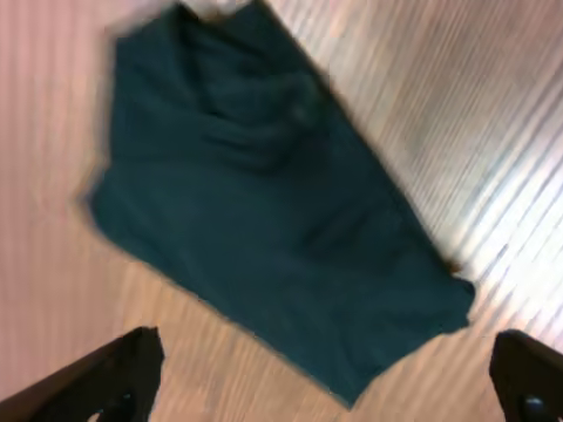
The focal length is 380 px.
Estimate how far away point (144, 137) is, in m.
0.201
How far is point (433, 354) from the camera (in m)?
0.241
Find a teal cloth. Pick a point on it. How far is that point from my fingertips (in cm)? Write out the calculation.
Where the fingertips would meet: at (325, 349), depth: about 9.5 cm
Teal cloth: at (248, 197), depth: about 20.9 cm
Forward = object depth - fingertip depth = 20.9 - 9.5 = 11.4 cm
Right of the fingertips: about -4.3 cm
Down from the fingertips: about -4.1 cm
Total distance = sqrt(forward^2 + right^2 + down^2) = sqrt(11.4^2 + (-4.3)^2 + (-4.1)^2) = 12.9 cm
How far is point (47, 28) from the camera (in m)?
0.185
